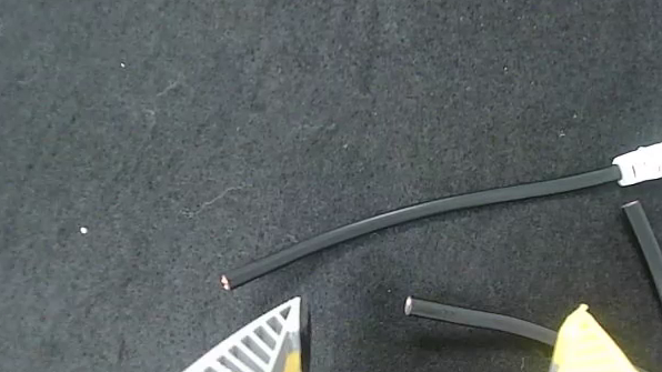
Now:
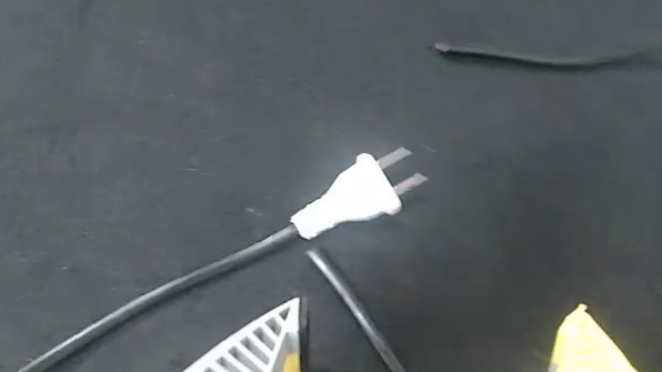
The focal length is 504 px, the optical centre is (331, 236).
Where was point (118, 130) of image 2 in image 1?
[430, 2]
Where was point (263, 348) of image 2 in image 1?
on the gripper
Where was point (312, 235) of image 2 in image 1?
[631, 183]
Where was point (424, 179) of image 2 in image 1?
out of view
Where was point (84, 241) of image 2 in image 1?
[370, 124]
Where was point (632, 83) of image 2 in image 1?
out of view
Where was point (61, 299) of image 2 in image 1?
[334, 181]
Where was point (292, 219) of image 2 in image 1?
[616, 160]
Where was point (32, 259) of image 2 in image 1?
[312, 129]
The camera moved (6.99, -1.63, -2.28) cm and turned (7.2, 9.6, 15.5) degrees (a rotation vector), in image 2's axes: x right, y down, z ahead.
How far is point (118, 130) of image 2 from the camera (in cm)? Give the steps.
In image 1: (430, 2)
Lens distortion: small
Corrected for the turn = (430, 2) rotated by (-7.2, -9.6, -15.5) degrees = (289, 71)
Shift in x = 289 - 118 = 171 px
Pixels from centre = 289 - 331 = -42 px
Depth = (focal length * move right - pixels from centre * move ahead) / shift = (504 * 6.99 - (-42) * (-2.28)) / 171 = (3522.96 - 95.76) / 171 = 3427.2 / 171 = 20.0 cm
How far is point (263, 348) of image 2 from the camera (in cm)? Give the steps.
In image 1: it moves with the camera, so can't triangulate
Depth by eye ≈ 10.9 cm
